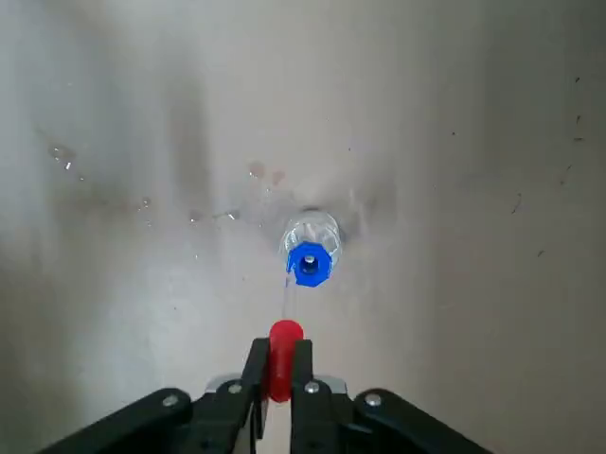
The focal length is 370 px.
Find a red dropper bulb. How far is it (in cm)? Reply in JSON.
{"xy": [284, 342], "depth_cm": 15.1}
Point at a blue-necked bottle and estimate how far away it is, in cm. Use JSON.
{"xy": [310, 262], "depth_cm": 30.1}
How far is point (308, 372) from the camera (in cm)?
12.0
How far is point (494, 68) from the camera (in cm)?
34.7
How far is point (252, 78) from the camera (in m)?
0.36
